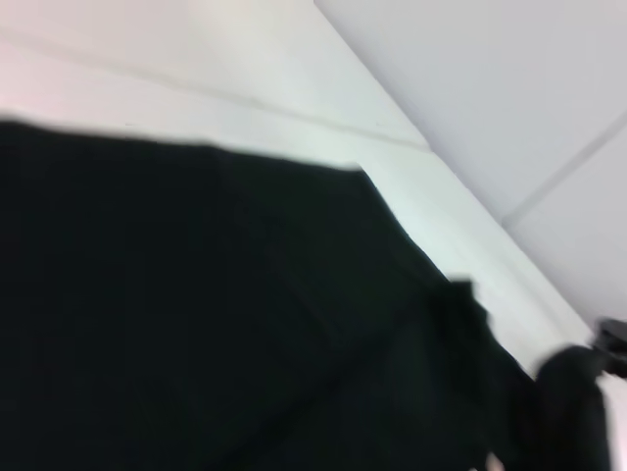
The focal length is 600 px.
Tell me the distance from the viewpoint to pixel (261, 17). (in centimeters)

approx. 81 cm

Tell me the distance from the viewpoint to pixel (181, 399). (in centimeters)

approx. 29 cm

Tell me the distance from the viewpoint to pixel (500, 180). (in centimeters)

approx. 94 cm

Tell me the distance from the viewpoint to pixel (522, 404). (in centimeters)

approx. 48 cm

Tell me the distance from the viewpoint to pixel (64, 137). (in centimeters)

approx. 37 cm

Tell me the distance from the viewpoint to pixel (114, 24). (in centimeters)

approx. 51 cm

